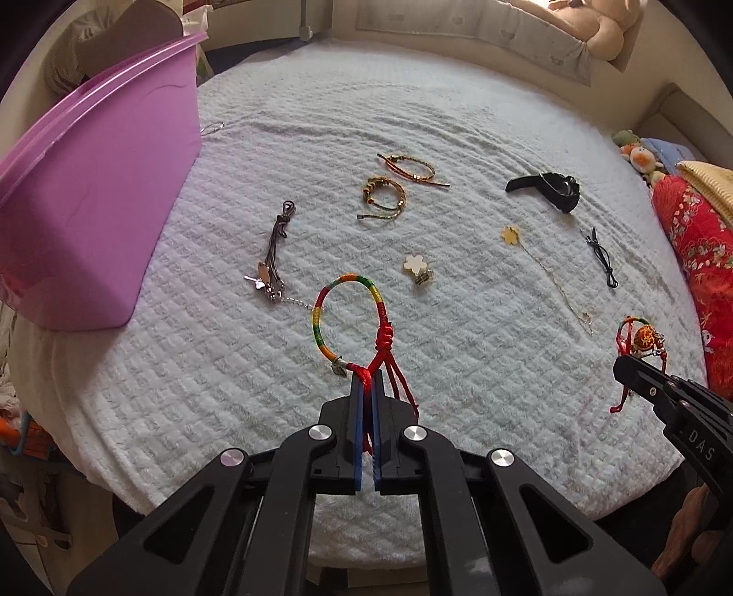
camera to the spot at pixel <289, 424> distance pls 17.1 centimeters.
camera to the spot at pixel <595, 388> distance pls 20.2 centimeters.
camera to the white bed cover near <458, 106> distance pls 46.2 centimeters.
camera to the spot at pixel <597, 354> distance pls 21.9 centimeters.
